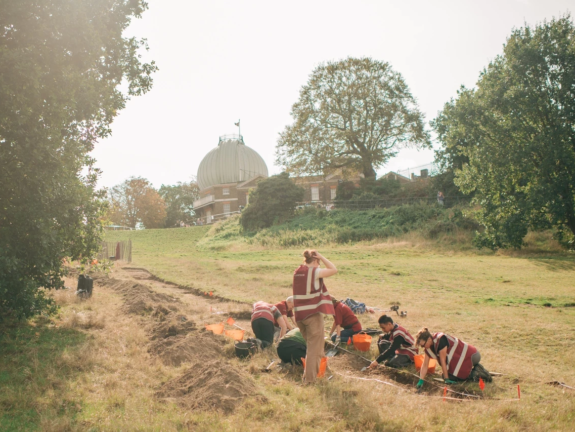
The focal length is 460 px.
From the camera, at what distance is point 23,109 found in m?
8.29

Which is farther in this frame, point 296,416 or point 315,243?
point 315,243

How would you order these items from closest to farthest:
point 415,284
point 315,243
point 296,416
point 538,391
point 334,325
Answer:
point 296,416 < point 538,391 < point 334,325 < point 415,284 < point 315,243

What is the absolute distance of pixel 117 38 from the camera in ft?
37.0

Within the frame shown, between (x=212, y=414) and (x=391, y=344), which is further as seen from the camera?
(x=391, y=344)

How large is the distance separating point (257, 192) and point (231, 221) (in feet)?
25.8

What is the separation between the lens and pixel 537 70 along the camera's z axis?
2434 centimetres

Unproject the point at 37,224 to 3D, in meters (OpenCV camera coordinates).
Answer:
(-4.55, 0.15, 8.41)

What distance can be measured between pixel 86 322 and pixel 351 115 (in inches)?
1564

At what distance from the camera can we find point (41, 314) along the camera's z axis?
10.6 m

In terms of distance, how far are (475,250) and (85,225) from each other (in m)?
23.2

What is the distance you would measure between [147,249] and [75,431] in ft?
120

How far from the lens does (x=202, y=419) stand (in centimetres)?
562

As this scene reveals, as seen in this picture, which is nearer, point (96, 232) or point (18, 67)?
point (18, 67)

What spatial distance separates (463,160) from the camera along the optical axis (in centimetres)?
4082

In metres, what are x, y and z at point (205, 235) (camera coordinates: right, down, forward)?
(-8.88, 2.14, 49.95)

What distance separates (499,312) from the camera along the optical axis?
1209 cm

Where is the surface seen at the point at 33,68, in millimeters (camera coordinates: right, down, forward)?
(-4560, -2647, 8266)

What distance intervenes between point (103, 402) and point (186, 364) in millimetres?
1812

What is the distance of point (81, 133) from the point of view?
10766 mm

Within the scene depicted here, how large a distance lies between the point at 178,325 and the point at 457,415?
6438 millimetres

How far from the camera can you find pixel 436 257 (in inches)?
1000

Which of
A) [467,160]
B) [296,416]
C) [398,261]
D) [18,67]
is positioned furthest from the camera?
[467,160]
